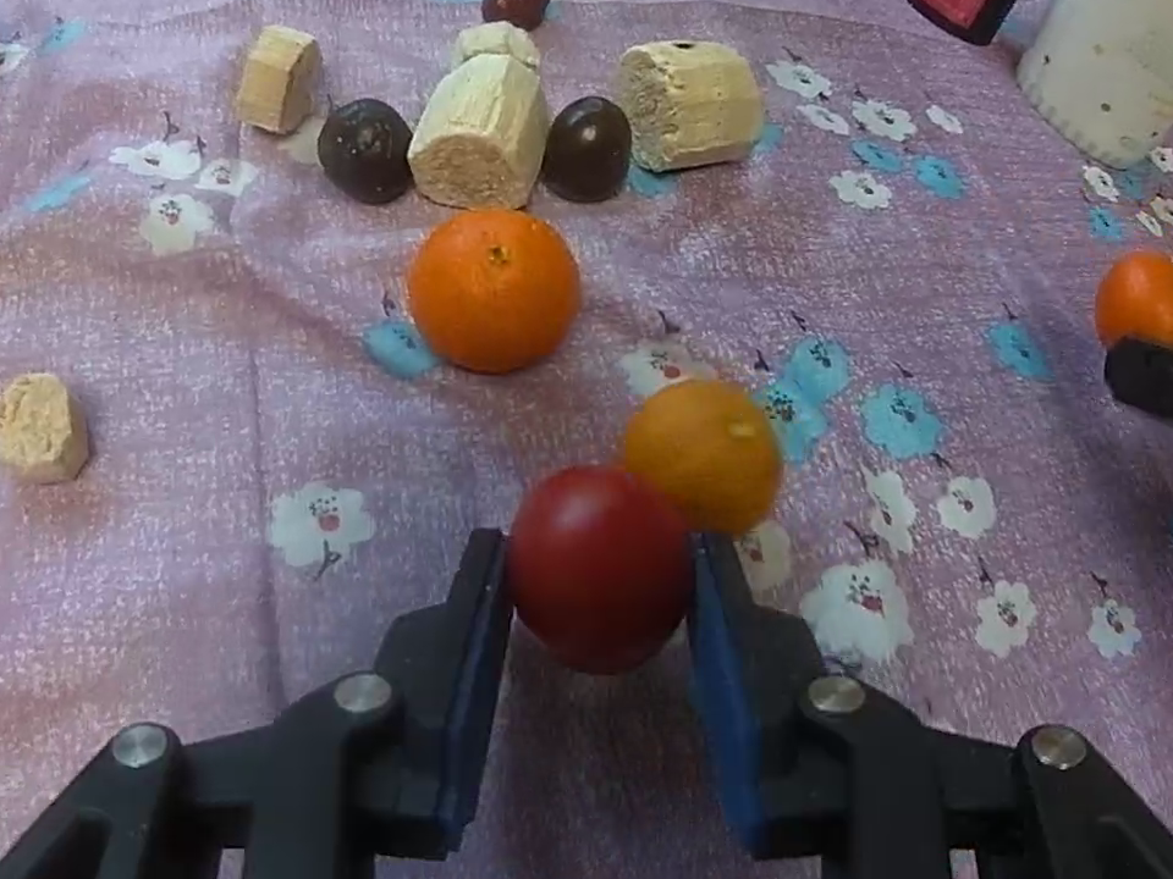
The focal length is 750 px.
[request] is a 19 mm opening between the fingers too small for the orange @ 494,283?
(A) No
(B) Yes
[reply] (B)
[request] Tell me whether the red round fruit @ 602,575 needs to go down or up in the image to reach the orange @ 494,283.
(A) up
(B) down
[reply] (A)
[request] Please say whether the red round fruit @ 602,575 is too wide for gripper fingers that open to 40 mm.
(A) Yes
(B) No
[reply] (B)
